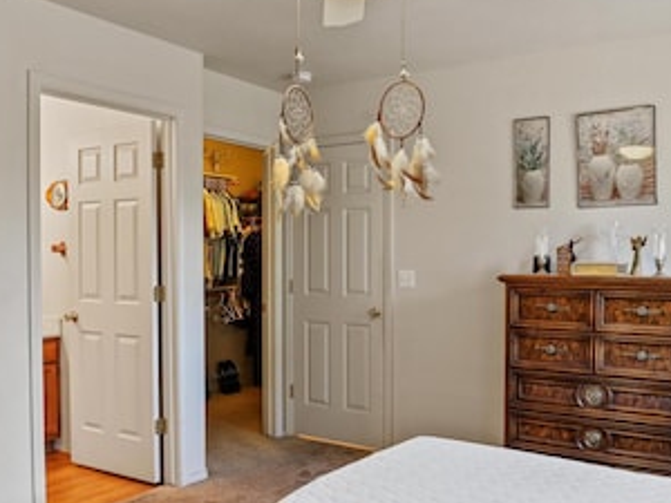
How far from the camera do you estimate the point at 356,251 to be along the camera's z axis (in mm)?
4711

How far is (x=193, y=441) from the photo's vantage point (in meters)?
4.03

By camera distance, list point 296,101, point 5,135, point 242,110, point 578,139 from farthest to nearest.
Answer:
point 242,110, point 578,139, point 5,135, point 296,101

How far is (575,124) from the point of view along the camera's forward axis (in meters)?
3.75

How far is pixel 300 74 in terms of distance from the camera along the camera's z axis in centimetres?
223

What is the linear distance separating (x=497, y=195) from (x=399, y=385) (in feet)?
4.61

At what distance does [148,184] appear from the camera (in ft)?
13.0

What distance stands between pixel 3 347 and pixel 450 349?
8.02ft

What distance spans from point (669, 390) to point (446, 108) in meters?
2.15

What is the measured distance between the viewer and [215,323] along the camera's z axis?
6.74m

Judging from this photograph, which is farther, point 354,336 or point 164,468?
point 354,336

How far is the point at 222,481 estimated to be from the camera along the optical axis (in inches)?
158

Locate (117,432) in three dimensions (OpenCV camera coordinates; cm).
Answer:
(-127, 108, 417)

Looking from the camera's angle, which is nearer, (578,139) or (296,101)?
(296,101)

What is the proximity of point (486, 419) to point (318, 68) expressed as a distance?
2423 mm

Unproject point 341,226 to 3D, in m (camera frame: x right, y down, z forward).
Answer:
(0.06, -0.17, 4.80)

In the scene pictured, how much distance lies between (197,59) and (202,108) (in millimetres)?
289

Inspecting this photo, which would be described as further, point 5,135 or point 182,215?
point 182,215

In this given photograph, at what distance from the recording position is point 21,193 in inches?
126

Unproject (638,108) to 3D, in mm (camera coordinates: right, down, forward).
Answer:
(1640, -770, 3548)

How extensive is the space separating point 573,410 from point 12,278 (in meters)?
2.70

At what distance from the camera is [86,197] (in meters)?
4.34

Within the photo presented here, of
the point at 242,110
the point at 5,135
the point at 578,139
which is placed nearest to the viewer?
the point at 5,135
